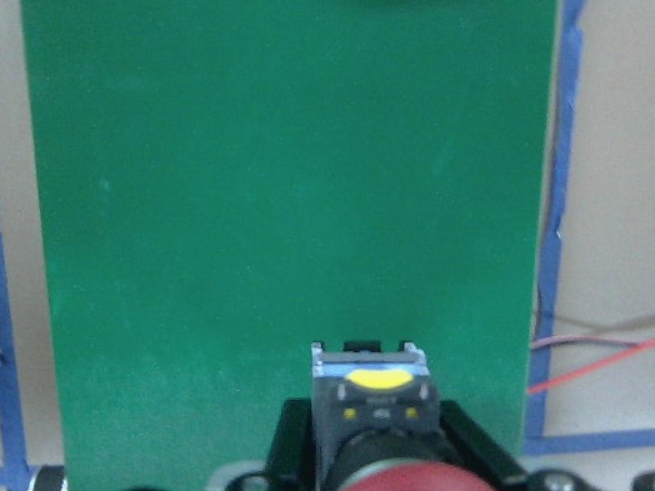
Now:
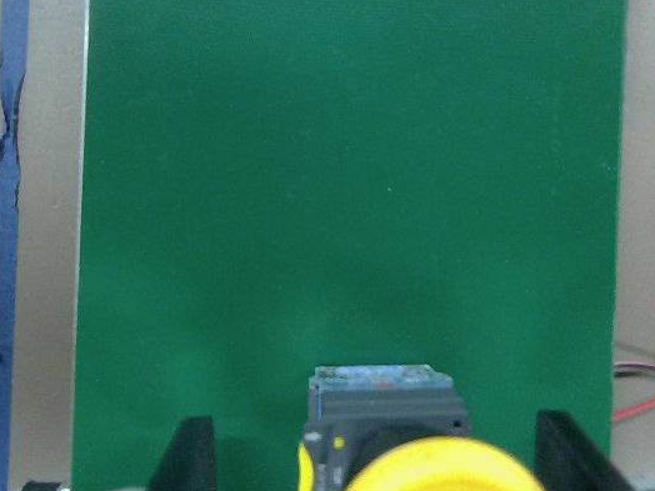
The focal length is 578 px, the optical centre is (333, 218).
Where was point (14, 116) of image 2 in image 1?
out of view
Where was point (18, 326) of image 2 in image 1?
[16, 333]
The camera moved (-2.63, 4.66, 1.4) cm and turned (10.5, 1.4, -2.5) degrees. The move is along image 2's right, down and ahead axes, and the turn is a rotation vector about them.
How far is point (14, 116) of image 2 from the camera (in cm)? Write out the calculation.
In image 1: out of view, so can't triangulate
Depth by eye ≈ 21.8 cm
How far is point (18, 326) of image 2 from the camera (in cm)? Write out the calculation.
In image 1: (16, 333)
Lens distortion: small
Corrected for the turn = (16, 333) rotated by (-10.5, -1.4, 2.5) degrees = (-28, 436)
Disparity in y = 436 - 326 = 110 px
Pixels from centre = 436 - 218 = 218 px
Depth = (focal length * move down - pixels from centre * move ahead) / disparity = (578 * 4.66 - 218 * 1.4) / 110 = (2693.48 - 305.2) / 110 = 2388.28 / 110 = 21.7 cm
